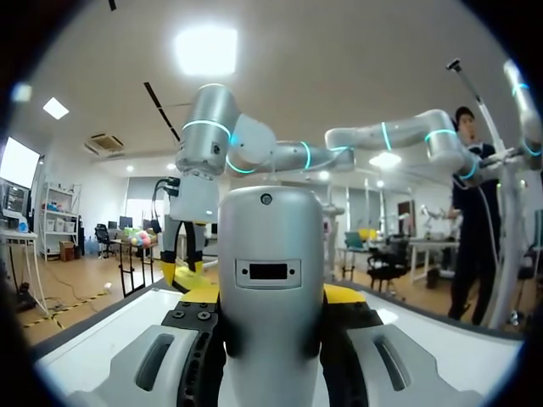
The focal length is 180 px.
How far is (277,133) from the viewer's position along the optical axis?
303.9 centimetres

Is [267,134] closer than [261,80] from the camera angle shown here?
Yes

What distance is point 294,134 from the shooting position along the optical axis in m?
3.052

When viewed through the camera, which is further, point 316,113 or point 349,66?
point 316,113

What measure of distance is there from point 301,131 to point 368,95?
1.390 meters

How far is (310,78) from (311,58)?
31.3cm

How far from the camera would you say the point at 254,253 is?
7.0 cm

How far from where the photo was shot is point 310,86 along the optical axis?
1.832 m

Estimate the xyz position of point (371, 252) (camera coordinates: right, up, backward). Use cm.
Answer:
(105.8, -47.0, -175.7)

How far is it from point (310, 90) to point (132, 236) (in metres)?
2.695

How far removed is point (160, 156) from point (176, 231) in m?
4.334

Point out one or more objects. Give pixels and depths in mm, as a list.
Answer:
- inspection probe [271,253]: 70 mm

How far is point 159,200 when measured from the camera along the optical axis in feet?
13.941

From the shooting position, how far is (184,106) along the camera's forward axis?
2060 mm

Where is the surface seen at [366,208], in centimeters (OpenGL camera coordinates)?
(262.1, 5.1, -470.6)

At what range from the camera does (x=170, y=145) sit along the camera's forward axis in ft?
10.332

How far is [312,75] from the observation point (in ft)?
5.403
